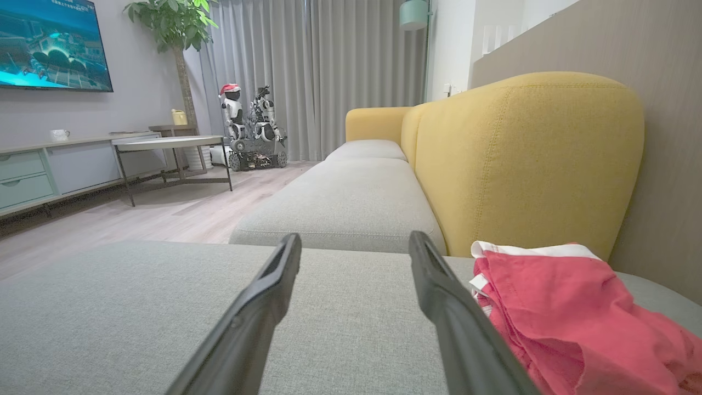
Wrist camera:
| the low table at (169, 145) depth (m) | 1.932 |
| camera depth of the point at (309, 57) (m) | 3.445 |
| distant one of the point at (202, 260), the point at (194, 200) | point at (194, 200) |
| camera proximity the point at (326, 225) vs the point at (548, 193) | point at (548, 193) |
